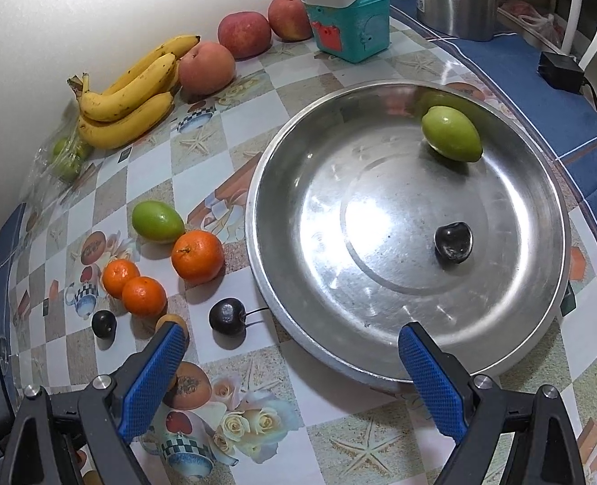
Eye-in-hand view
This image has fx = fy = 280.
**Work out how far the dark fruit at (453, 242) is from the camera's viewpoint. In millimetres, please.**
About 153 mm.

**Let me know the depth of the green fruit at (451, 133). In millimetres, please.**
About 168 mm.

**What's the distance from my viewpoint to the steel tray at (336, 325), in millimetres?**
About 165 mm.

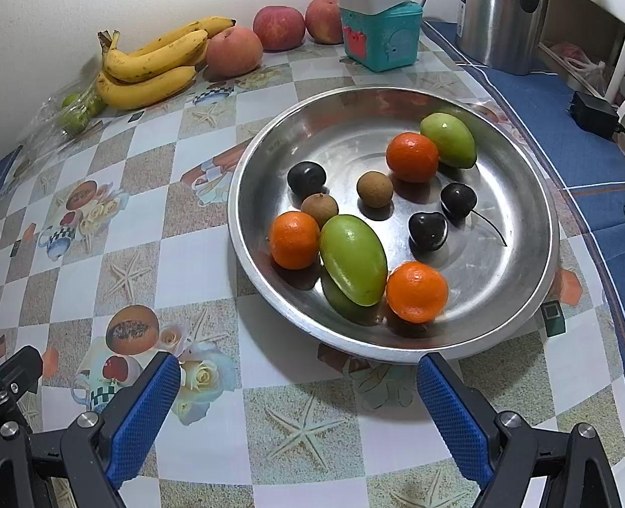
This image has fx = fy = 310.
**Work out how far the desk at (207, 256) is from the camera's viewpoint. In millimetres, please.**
About 218 mm.

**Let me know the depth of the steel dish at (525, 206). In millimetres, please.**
About 192 mm.

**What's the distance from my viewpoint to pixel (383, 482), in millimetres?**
About 135 mm.

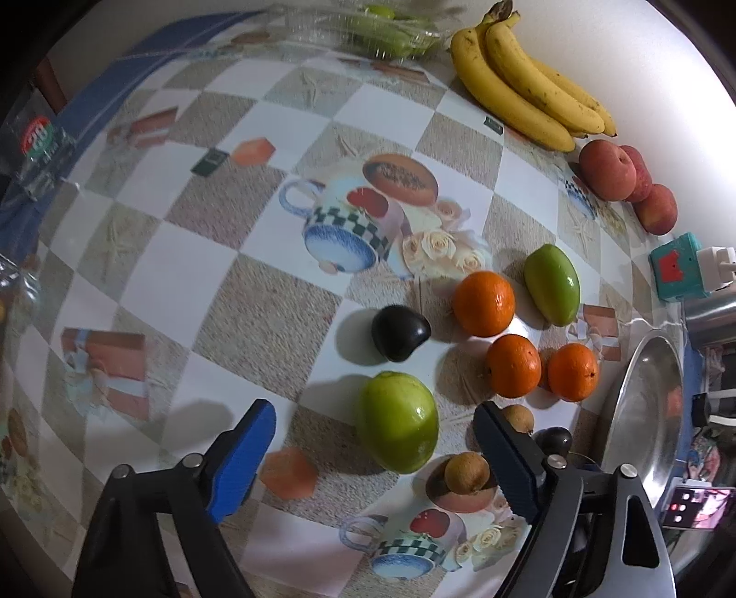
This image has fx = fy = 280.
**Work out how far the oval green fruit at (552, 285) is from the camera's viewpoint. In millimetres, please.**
About 148 mm.

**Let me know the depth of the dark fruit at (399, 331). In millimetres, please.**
About 133 mm.

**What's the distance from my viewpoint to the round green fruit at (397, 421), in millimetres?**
About 112 mm.

